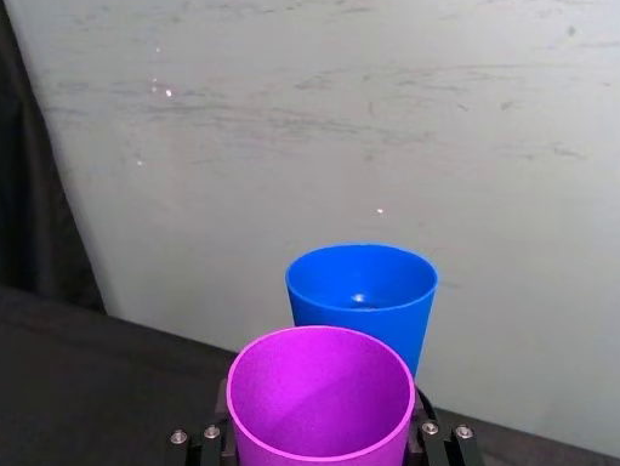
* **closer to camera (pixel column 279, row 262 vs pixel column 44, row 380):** pixel column 44, row 380
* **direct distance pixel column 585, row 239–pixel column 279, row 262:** 393 mm
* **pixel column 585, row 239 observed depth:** 522 mm
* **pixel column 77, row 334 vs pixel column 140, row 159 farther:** pixel column 140, row 159
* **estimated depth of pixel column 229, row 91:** 636 mm
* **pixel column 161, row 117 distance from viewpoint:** 703 mm
